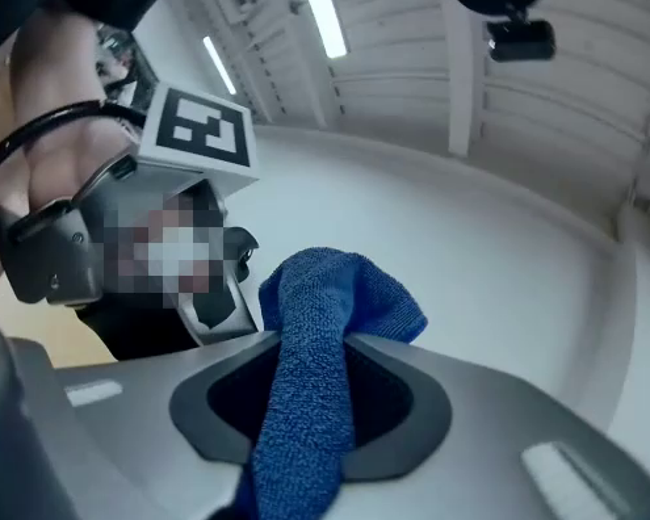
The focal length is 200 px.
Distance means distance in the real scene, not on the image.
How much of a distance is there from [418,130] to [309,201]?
3.943 ft

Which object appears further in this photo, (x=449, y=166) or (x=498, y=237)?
(x=449, y=166)

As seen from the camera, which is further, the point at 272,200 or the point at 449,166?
the point at 272,200

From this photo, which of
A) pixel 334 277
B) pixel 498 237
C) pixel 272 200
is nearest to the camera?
pixel 334 277

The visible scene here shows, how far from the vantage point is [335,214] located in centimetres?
138.1

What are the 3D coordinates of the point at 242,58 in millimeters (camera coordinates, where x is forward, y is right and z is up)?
(1882, -1192, 2890)

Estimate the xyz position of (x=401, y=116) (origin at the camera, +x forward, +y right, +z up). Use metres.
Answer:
(1.489, 0.720, 1.304)

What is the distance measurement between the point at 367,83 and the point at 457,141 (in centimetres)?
105.2

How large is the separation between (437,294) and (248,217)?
5.084 feet

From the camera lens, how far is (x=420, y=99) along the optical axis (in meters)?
1.243

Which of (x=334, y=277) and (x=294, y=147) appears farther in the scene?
(x=294, y=147)

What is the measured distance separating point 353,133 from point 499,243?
5.370 feet

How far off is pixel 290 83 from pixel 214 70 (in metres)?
1.624

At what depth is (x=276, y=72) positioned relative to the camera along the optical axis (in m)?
2.071

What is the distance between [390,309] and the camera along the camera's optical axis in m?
0.112

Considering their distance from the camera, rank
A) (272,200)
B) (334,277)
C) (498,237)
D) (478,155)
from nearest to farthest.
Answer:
1. (334,277)
2. (498,237)
3. (478,155)
4. (272,200)

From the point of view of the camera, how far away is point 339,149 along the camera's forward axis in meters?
1.888

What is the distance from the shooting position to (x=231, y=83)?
7.906ft

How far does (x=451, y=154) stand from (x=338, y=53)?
109.2 cm

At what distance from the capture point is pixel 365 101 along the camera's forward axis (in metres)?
1.620

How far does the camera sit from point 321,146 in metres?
2.047

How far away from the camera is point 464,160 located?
114.7cm

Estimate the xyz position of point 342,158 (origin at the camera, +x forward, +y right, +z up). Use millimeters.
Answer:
(1774, 173, 987)
